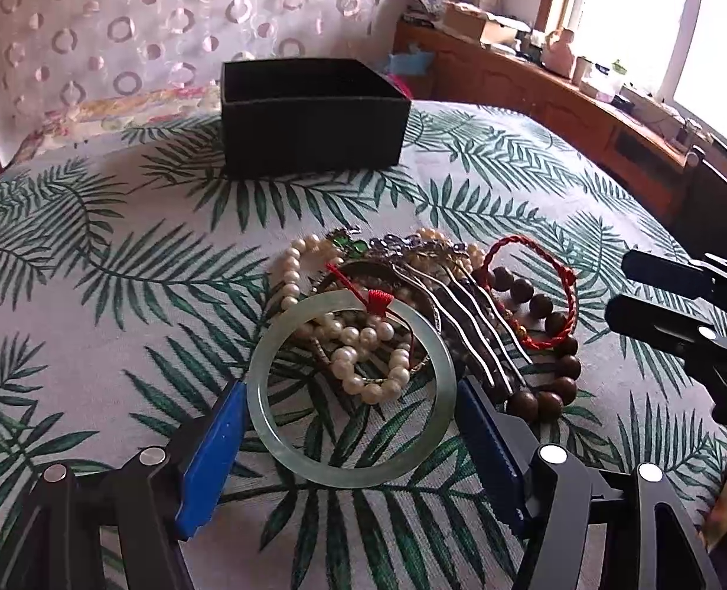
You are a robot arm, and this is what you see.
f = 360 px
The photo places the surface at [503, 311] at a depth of 16.2cm.
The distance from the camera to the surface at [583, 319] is 18.8cm.
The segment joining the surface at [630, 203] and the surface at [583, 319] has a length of 24.0cm.
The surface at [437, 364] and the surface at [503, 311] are 5.9cm apart.
